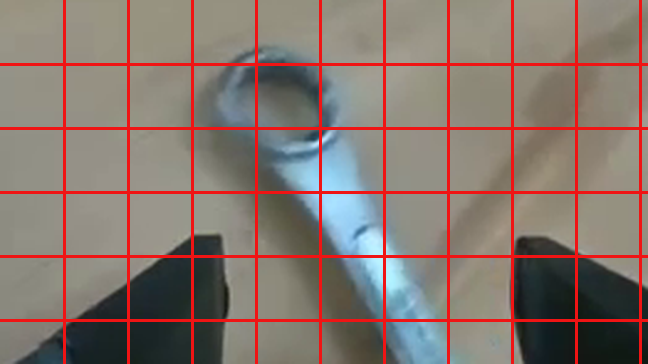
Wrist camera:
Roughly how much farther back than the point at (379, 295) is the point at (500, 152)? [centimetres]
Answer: 3.4
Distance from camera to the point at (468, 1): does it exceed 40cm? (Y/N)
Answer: N
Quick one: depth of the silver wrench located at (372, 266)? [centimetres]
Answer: 14.2
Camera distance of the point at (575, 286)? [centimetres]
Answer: 9.0
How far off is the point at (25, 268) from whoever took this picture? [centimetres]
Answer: 11.8
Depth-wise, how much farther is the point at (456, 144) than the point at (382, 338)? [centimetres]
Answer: 2.6
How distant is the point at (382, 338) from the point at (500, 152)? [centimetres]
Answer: 5.4
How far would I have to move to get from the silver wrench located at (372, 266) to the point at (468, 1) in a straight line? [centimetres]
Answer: 7.8
